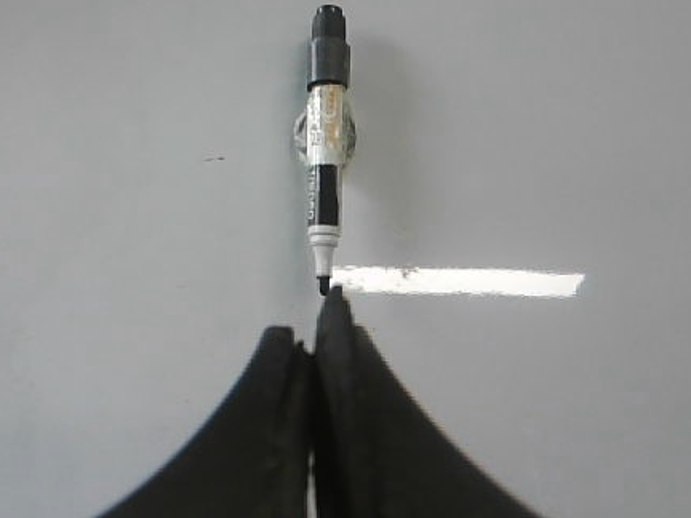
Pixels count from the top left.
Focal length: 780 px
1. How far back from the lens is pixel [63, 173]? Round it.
37 cm
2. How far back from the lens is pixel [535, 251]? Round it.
38 cm
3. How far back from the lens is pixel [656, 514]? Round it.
37 cm
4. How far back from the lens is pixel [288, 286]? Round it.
37 cm
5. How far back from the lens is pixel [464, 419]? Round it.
37 cm
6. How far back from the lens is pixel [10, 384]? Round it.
35 cm
